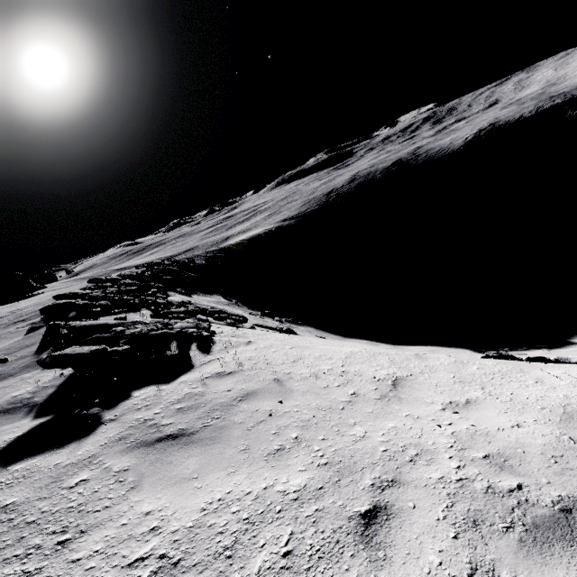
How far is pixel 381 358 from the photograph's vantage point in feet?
20.0

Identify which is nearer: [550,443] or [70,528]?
[70,528]

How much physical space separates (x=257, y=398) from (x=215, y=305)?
19.1m

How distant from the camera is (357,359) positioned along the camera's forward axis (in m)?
6.14

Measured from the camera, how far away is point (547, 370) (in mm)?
4980

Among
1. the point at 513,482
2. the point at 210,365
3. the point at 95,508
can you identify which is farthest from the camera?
the point at 210,365

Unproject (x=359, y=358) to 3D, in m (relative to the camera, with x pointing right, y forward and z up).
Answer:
(1.51, 6.18, -1.50)

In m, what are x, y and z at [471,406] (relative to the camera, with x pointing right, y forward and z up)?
(2.55, 4.00, -1.63)

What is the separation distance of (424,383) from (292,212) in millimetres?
77913

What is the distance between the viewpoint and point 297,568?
6.38ft

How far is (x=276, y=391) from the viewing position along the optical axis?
499 centimetres

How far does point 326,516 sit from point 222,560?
0.85 m

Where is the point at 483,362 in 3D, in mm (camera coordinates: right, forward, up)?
(3721, 5500, -1418)

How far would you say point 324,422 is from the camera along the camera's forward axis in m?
4.01

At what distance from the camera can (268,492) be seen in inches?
109

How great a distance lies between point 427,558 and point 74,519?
312 centimetres

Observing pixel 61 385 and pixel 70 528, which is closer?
pixel 70 528

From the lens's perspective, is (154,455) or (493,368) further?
(493,368)

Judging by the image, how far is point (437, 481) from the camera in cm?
259

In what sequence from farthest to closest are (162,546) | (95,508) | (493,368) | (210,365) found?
(210,365) > (493,368) > (95,508) > (162,546)

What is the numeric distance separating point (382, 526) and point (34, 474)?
395 centimetres

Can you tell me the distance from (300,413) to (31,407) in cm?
553

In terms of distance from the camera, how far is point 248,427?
4023 millimetres
